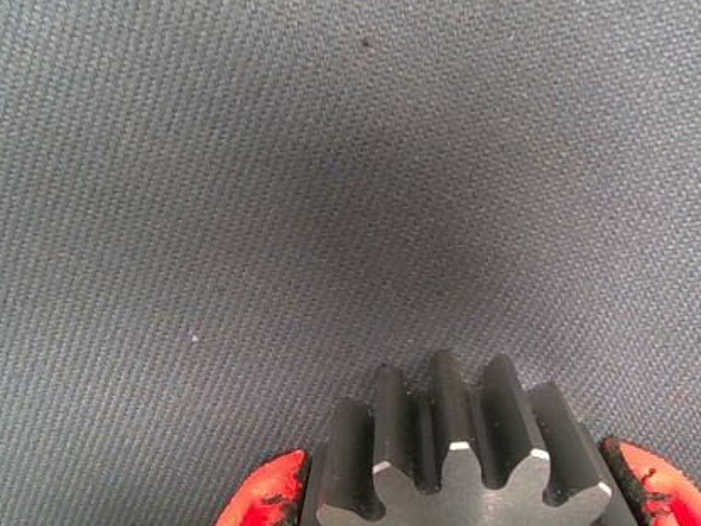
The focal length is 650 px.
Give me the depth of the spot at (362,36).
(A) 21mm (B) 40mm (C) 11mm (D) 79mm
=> D
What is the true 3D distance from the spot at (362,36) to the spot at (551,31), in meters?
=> 0.022m.
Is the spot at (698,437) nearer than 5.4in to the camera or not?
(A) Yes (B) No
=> A
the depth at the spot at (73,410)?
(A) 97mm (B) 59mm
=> A
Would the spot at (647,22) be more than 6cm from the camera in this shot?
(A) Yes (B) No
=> A
